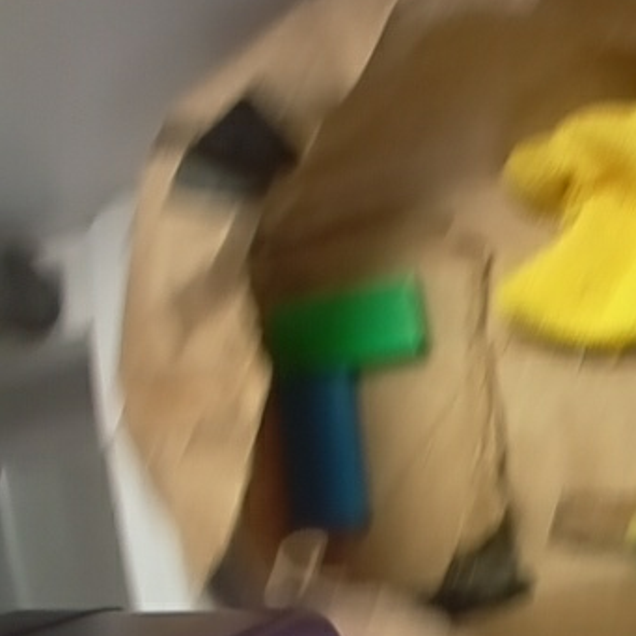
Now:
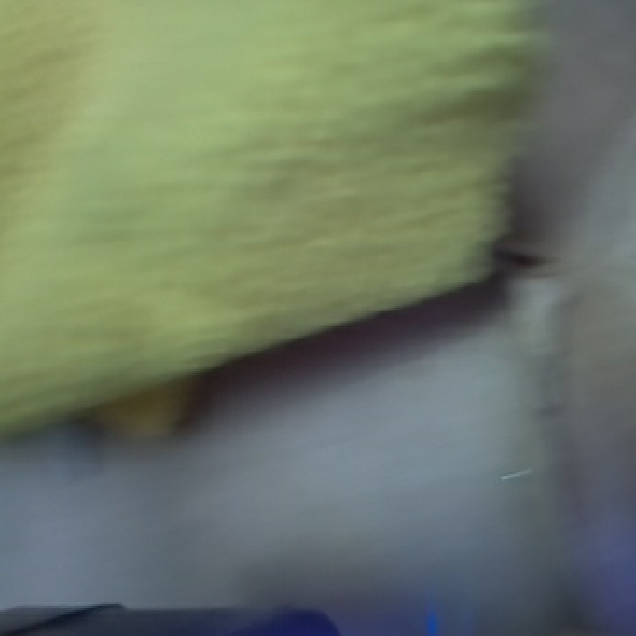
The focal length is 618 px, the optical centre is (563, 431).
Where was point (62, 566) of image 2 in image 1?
[562, 394]
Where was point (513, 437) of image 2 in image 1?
out of view
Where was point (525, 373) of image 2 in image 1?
out of view
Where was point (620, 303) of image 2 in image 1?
out of view
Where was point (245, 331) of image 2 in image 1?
out of view
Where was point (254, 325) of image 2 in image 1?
out of view
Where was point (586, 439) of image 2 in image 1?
out of view
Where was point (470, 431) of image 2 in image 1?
out of view
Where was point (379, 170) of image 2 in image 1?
out of view
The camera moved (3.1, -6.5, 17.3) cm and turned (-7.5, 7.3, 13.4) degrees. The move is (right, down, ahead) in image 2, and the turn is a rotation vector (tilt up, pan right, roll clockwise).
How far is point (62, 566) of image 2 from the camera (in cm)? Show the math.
In image 1: (562, 394)
Lens distortion: too large to triangulate
Depth ≈ 8.3 cm
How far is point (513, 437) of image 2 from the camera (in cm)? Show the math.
In image 1: out of view, so can't triangulate
Depth ≈ 9.0 cm
